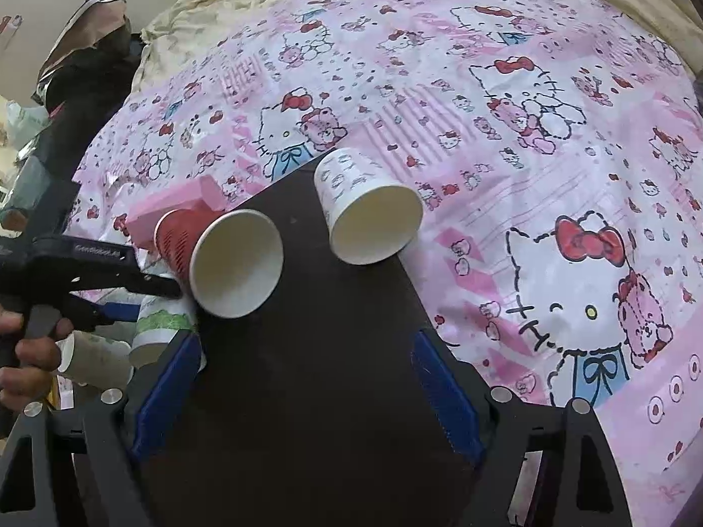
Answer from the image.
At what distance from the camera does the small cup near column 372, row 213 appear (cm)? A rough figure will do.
In camera coordinates, the small cup near column 372, row 213 has a depth of 20 cm.
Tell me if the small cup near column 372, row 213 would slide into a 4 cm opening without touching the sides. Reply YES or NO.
NO
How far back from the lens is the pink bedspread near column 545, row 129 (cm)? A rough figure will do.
The pink bedspread near column 545, row 129 lies at roughly 19 cm from the camera.
